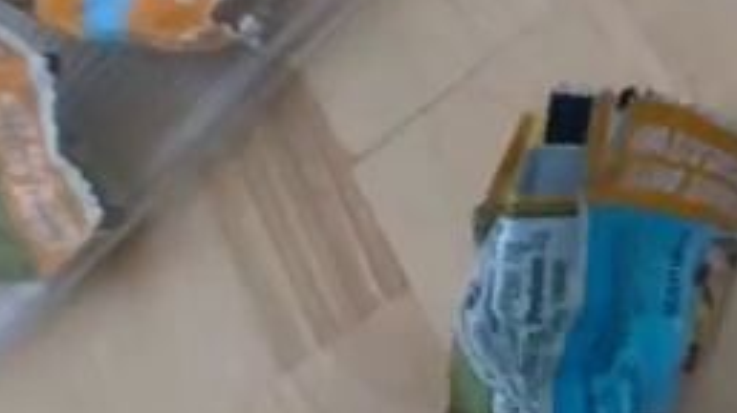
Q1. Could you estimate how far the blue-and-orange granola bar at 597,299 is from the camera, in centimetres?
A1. 9.8 cm.

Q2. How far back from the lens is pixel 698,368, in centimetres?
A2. 11.3 cm.

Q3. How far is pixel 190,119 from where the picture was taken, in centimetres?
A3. 15.5 cm.

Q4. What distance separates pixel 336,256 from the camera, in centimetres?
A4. 14.3 cm.

